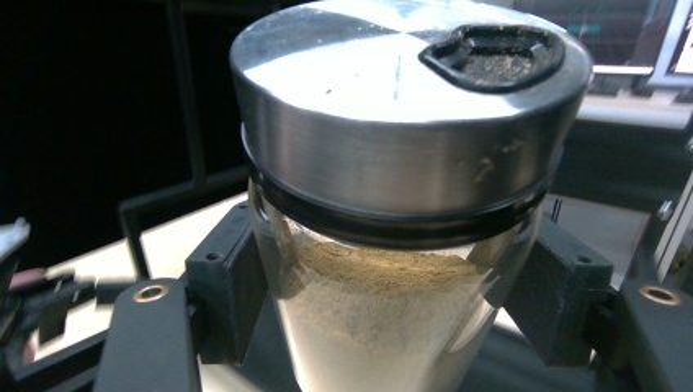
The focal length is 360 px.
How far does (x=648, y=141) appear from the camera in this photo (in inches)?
44.76

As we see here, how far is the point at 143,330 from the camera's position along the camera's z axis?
0.06 metres

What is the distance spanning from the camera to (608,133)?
118.1 cm

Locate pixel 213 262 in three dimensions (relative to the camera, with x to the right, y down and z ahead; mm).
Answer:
(-27, 14, 73)

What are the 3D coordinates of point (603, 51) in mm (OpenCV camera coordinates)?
(1093, -613, 1494)

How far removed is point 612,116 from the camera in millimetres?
1159

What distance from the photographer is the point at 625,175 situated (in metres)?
1.19

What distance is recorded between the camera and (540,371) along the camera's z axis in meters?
0.28

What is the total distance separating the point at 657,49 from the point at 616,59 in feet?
0.43

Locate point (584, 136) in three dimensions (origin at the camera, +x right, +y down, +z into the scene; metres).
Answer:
(0.823, -0.206, 1.219)

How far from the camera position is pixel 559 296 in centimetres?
7.5

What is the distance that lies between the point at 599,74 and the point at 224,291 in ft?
6.30

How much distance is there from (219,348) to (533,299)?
0.240 feet

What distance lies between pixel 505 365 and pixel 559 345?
0.815ft

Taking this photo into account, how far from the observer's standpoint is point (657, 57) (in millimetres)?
1440

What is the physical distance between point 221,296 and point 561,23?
1.89 metres

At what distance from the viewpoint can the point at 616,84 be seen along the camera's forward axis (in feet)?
4.99

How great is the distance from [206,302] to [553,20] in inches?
74.25
